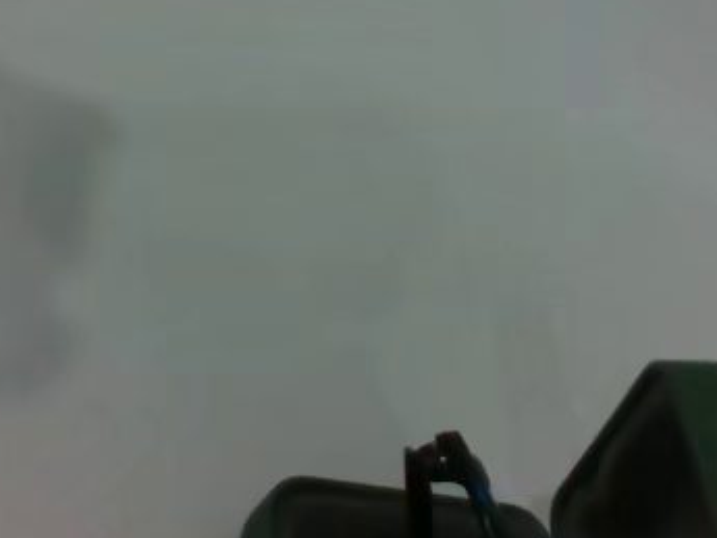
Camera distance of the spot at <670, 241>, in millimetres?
Approx. 378 millimetres
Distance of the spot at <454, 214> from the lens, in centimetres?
Approx. 33.6 centimetres
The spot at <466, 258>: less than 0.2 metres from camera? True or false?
False
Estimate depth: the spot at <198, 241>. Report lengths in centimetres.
Approx. 28.6 centimetres
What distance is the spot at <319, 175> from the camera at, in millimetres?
Approx. 318 millimetres
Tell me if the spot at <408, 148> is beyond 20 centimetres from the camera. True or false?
True
